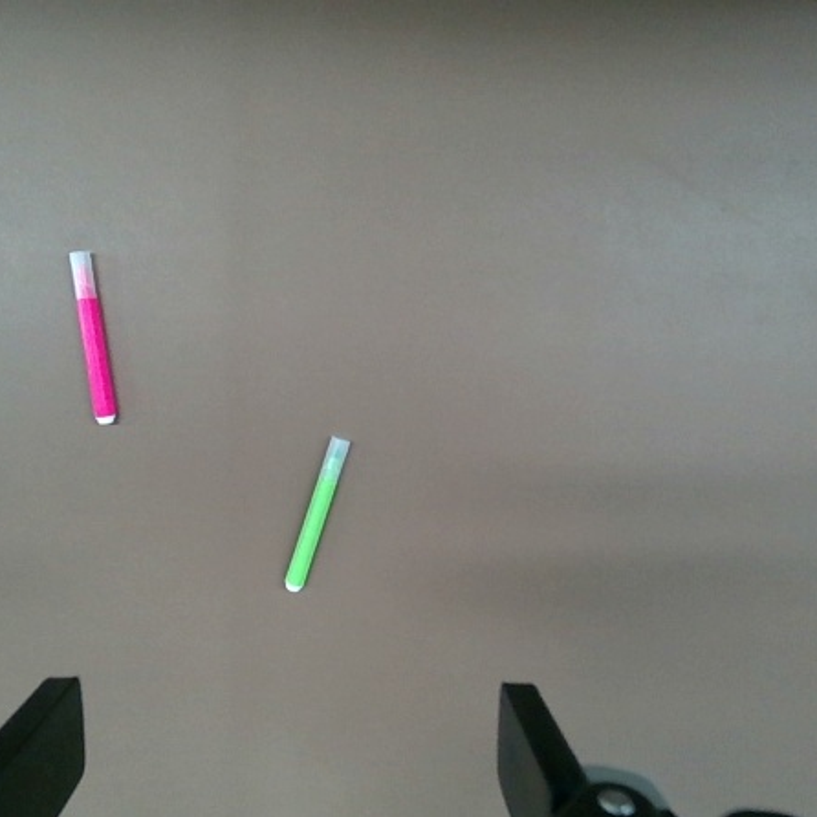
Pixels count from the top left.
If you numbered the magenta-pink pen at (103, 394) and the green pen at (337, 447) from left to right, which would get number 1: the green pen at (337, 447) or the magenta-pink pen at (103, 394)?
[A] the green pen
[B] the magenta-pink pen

B

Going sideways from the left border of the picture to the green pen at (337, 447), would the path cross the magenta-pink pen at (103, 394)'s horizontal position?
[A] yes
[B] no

A

